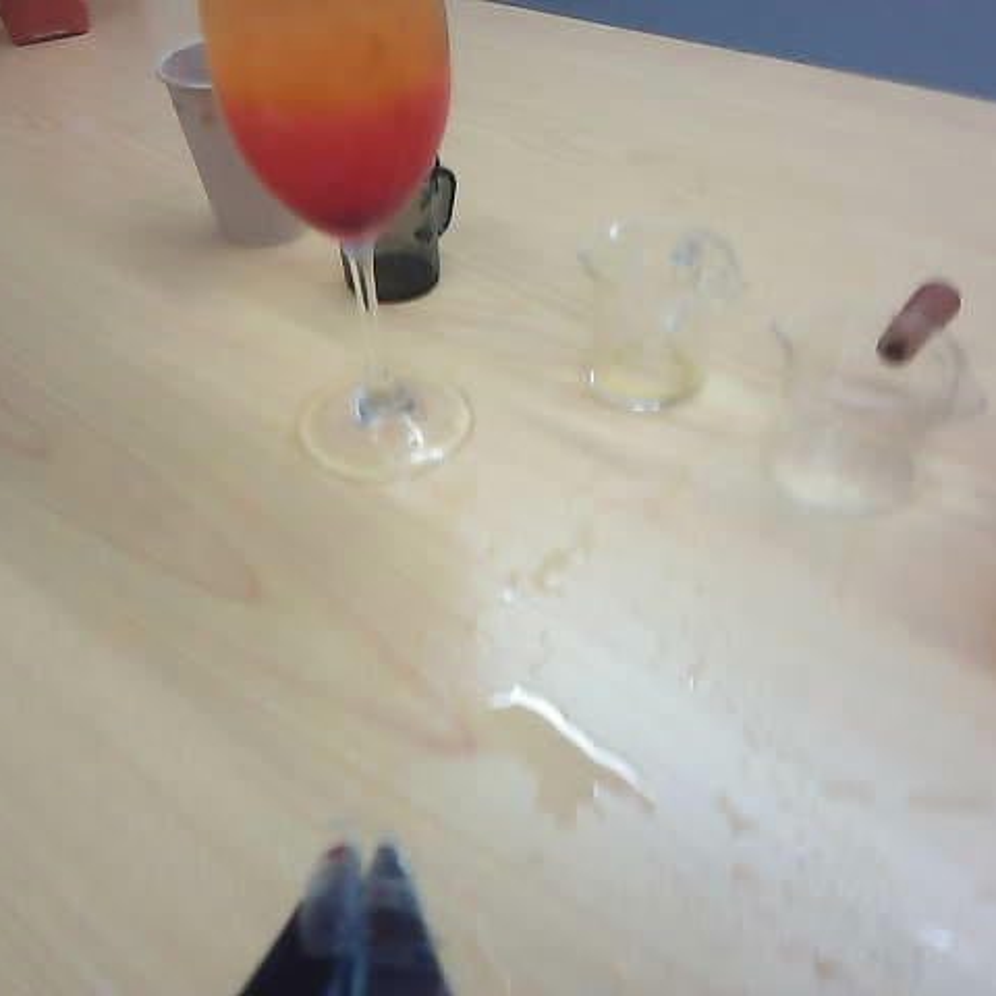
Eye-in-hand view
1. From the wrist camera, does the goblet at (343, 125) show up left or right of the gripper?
Left.
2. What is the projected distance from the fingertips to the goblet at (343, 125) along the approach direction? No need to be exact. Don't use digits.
Nine inches.
